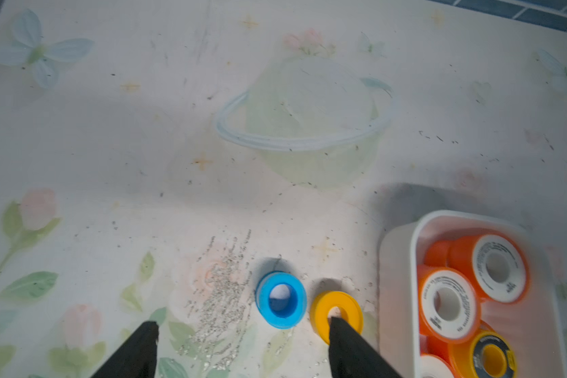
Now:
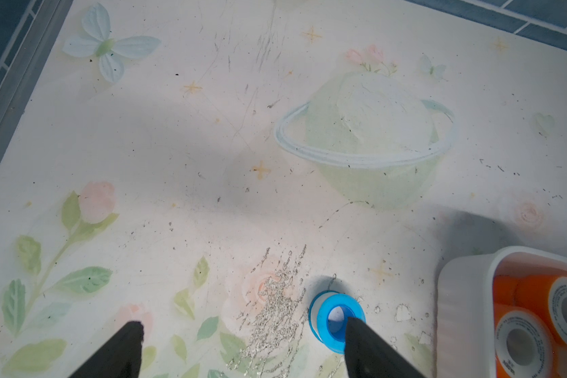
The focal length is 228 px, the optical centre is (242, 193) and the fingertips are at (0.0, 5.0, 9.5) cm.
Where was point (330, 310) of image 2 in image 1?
[272, 288]
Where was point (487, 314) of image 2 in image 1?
[412, 278]
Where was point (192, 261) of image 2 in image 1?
[138, 256]
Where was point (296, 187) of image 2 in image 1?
[238, 175]
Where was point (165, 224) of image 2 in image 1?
[109, 223]
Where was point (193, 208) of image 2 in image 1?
[137, 205]
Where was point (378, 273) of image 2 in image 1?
[322, 249]
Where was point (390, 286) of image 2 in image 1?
[334, 260]
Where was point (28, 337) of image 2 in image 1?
out of view
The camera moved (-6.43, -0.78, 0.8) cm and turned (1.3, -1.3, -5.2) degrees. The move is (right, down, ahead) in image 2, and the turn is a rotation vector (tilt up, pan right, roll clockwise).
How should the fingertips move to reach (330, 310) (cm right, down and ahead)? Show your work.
Same point in image 1: (272, 288)
Lens distortion: small
Corrected for the turn = (272, 288) rotated by (-1.3, 1.3, 5.2) degrees = (269, 297)
Shift in x = 269 - 330 = -61 px
Pixels from centre = 269 - 242 = 27 px
Depth = (focal length * move right - pixels from centre * move ahead) / shift = (228 * (-6.43) - 27 * 0.8) / (-61) = (-1466.04 - 21.6) / (-61) = -1487.64 / (-61) = 24.4 cm
Right of the camera: about 9.5 cm
Down from the camera: about 11.7 cm
Offset = (right, down, depth) - fingertips = (9.5, 11.7, 24.4) - (0.0, 5.0, 9.5) = (9.5, 6.7, 14.9) cm
Between the fingers? no
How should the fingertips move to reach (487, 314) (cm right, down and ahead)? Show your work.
Same point in image 1: (412, 278)
Lens distortion: small
Corrected for the turn = (412, 278) rotated by (-1.3, 1.3, 5.2) degrees = (413, 301)
Shift in x = 413 - 487 = -74 px
Pixels from centre = 413 - 242 = 171 px
Depth = (focal length * move right - pixels from centre * move ahead) / shift = (228 * (-6.43) - 171 * 0.8) / (-74) = (-1466.04 - 136.8) / (-74) = -1602.84 / (-74) = 21.7 cm
Right of the camera: about 23.5 cm
Down from the camera: about 10.8 cm
Offset = (right, down, depth) - fingertips = (23.5, 10.8, 21.7) - (0.0, 5.0, 9.5) = (23.5, 5.8, 12.2) cm
Between the fingers? no
